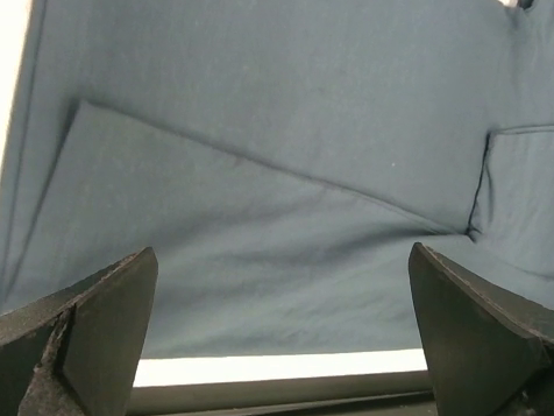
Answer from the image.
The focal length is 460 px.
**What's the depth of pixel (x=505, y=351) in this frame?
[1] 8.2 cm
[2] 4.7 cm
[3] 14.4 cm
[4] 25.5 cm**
[1]

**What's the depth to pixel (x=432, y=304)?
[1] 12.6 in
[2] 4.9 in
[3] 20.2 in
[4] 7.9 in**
[2]

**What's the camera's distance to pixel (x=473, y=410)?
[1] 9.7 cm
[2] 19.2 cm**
[1]

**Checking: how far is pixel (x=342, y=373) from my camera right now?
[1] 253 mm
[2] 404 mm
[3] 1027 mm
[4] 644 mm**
[2]

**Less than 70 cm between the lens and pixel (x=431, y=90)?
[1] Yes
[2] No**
[1]

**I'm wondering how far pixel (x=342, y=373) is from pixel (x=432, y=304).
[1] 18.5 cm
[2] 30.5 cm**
[2]

